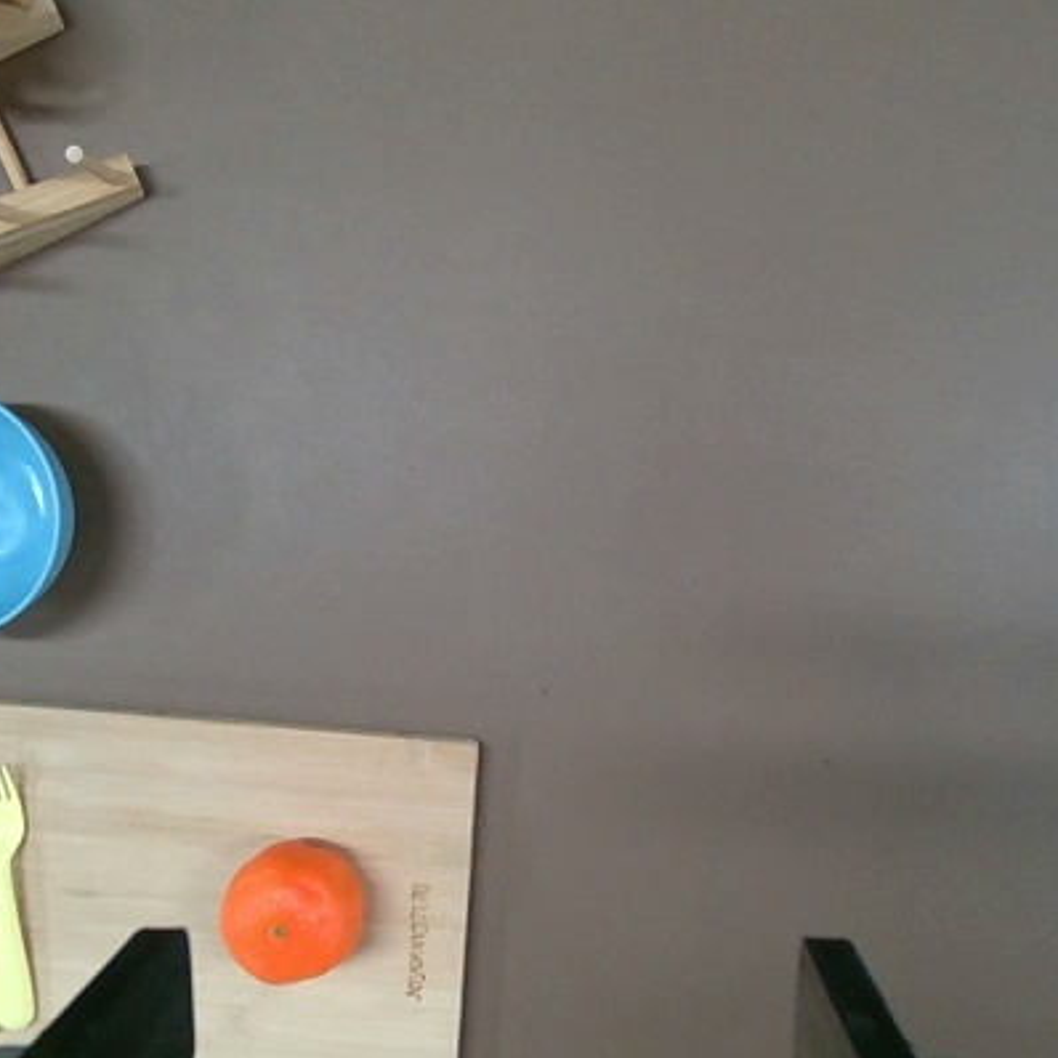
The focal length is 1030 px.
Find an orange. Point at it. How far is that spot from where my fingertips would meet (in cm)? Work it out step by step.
Where the fingertips would meet: at (496, 993), depth ≈ 16.4 cm
Orange: at (293, 913), depth ≈ 53.5 cm
Ahead = object depth - fingertip depth = 53.5 - 16.4 = 37.1 cm
Right of the fingertips ≈ -12.9 cm
Down from the fingertips ≈ 9.8 cm
Distance = sqrt(ahead^2 + right^2 + down^2) = sqrt(37.1^2 + (-12.9)^2 + 9.8^2) = 40.5 cm
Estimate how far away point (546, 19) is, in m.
0.562
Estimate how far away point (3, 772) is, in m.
0.588
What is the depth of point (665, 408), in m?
0.578
